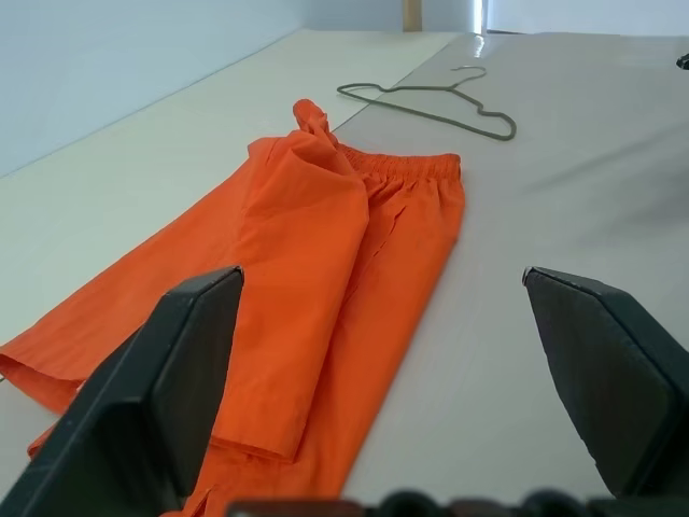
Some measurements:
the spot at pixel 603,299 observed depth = 75 mm
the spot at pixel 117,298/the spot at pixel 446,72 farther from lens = the spot at pixel 446,72
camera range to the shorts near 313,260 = 309 mm
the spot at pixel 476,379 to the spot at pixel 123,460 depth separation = 188 mm
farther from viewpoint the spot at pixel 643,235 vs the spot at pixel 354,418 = the spot at pixel 643,235
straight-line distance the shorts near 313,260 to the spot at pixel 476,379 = 135 mm
